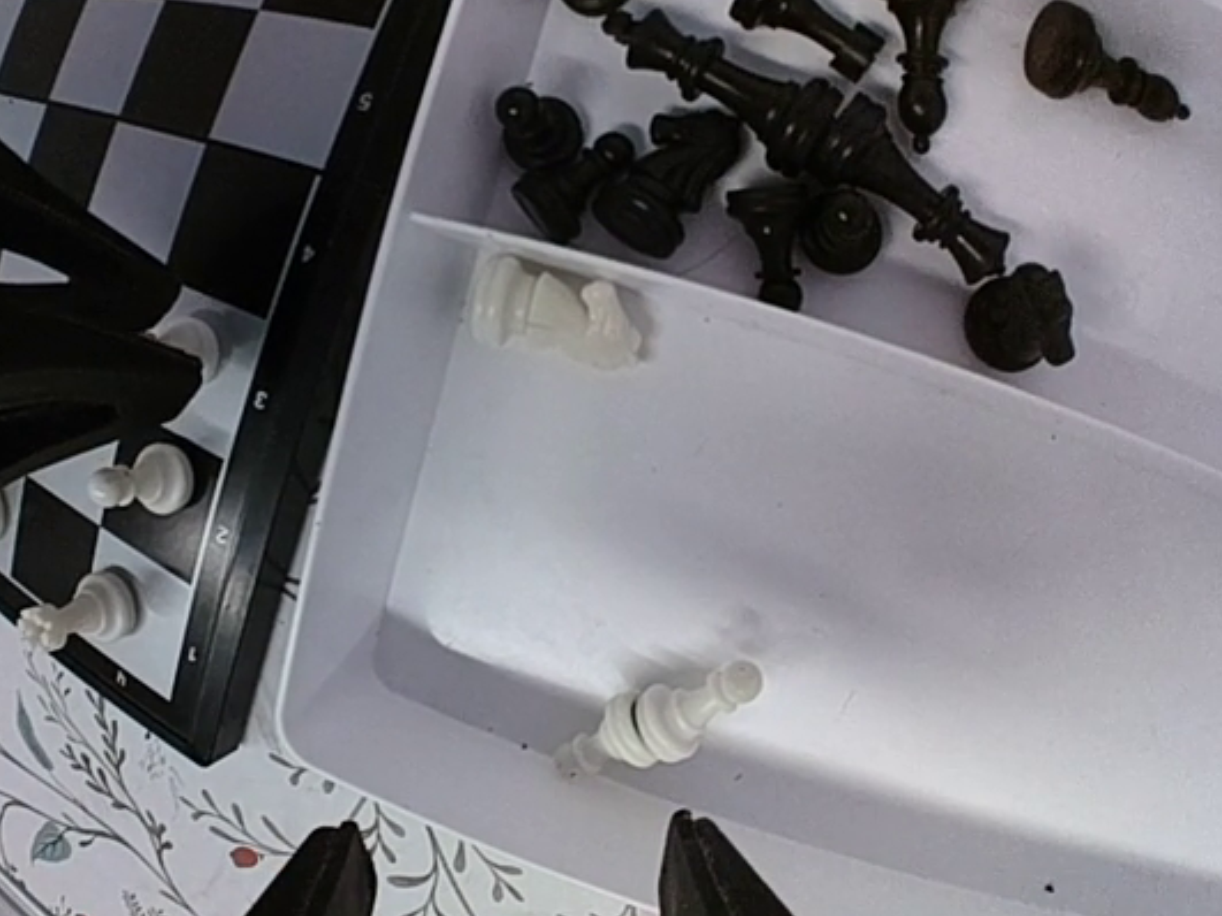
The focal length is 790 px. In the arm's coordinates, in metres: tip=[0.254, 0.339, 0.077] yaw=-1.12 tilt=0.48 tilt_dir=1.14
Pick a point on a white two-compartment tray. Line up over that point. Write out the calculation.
White two-compartment tray: pixel (970, 571)
Spot straight below the gripper: (601, 706)
Error right in the image ≈ 0.072 m
Error up in the image ≈ 0.026 m
Image right, in the arm's axes = (cos(yaw), sin(yaw)) = (cos(-1.12), sin(-1.12)) = (0.436, -0.900)
Image up, in the arm's axes = (-sin(yaw), cos(yaw)) = (0.900, 0.436)
Move = error right · image right + error up · image up = 0.072 · (0.436, -0.900) + 0.026 · (0.900, 0.436) = (0.055, -0.053) m
Target = tip + move = (0.254, 0.339) + (0.055, -0.053) = (0.309, 0.286) m
Length of the move = √(0.055² + (-0.053)²) = 0.076 m
Lined up to begin with (within 0.02 m)? 0.076 ≥ 0.02, so no
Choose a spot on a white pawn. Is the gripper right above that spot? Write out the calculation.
White pawn: pixel (647, 728)
Spot straight below the gripper: (601, 706)
Error right in the image ≈ 0.010 m
Error up in the image ≈ -0.002 m
Image right, in the arm's axes = (cos(yaw), sin(yaw)) = (cos(-1.12), sin(-1.12)) = (0.436, -0.900)
Image up, in the arm's axes = (-sin(yaw), cos(yaw)) = (0.900, 0.436)
Move = error right · image right + error up · image up = 0.010 · (0.436, -0.900) + (-0.002) · (0.900, 0.436) = (0.003, -0.010) m
Target = tip + move = (0.254, 0.339) + (0.003, -0.010) = (0.257, 0.329) m
Length of the move = √(0.003² + (-0.010)²) = 0.010 m
Lined up (within 0.02 m)? 0.010 < 0.02, so yes
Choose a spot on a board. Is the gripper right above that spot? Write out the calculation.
Board: pixel (208, 72)
Spot straight below the gripper: (601, 706)
Error right in the image ≈ -0.084 m
Error up in the image ≈ 0.136 m
Image right, in the arm's axes = (cos(yaw), sin(yaw)) = (cos(-1.12), sin(-1.12)) = (0.436, -0.900)
Image up, in the arm's axes = (-sin(yaw), cos(yaw)) = (0.900, 0.436)
Move = error right · image right + error up · image up = -0.084 · (0.436, -0.900) + 0.136 · (0.900, 0.436) = (0.086, 0.135) m
Target = tip + move = (0.254, 0.339) + (0.086, 0.135) = (0.340, 0.474) m
Length of the move = √(0.086² + 0.135²) = 0.160 m
Lined up (within 0.02 m)? 0.160 ≥ 0.02, so no
